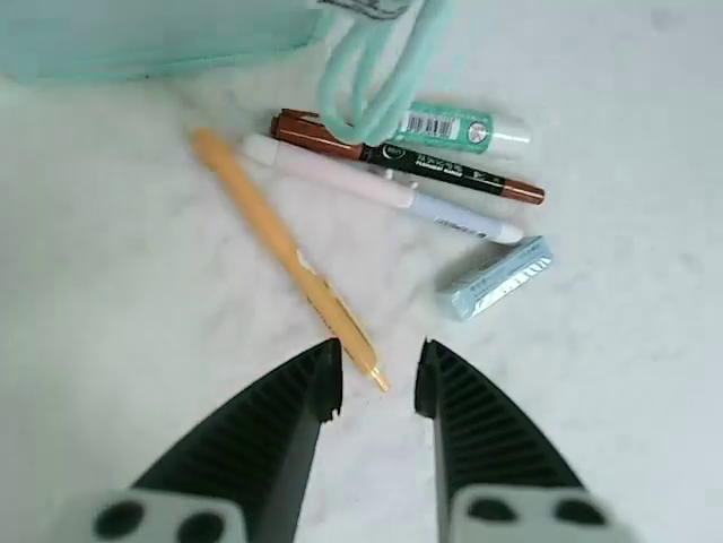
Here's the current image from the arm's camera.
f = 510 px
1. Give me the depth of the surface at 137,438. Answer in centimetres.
21.4 centimetres.
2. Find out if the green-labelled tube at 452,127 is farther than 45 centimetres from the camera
No.
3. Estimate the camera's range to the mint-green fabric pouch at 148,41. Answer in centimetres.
21.3 centimetres.
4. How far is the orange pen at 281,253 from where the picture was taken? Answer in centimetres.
22.8 centimetres.
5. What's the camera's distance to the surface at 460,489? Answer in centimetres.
8.1 centimetres.
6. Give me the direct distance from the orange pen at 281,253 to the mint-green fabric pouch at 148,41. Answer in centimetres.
10.4 centimetres.
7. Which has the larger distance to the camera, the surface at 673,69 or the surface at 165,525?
The surface at 673,69.
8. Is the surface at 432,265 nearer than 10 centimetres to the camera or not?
No.
